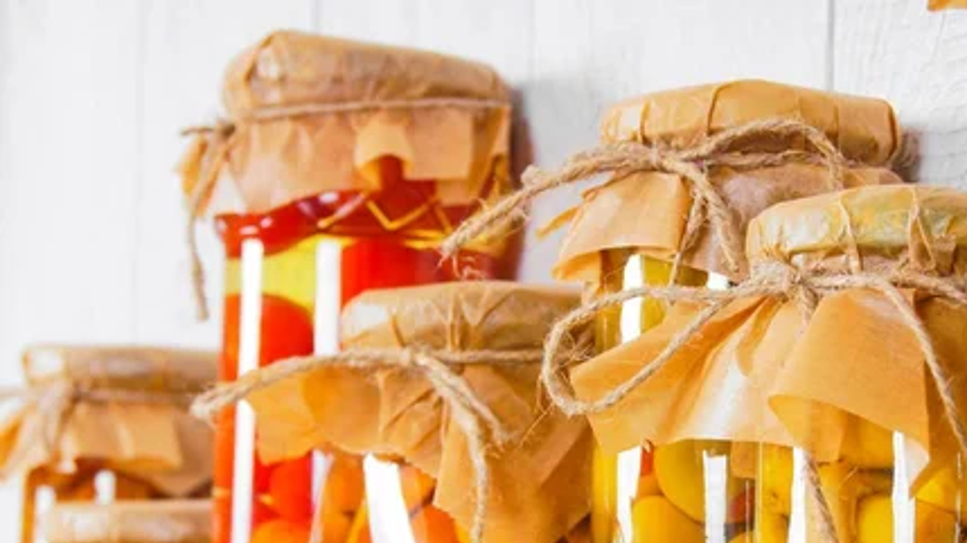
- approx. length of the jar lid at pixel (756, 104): 0.063 m
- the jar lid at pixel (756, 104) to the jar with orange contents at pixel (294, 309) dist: 0.208 m
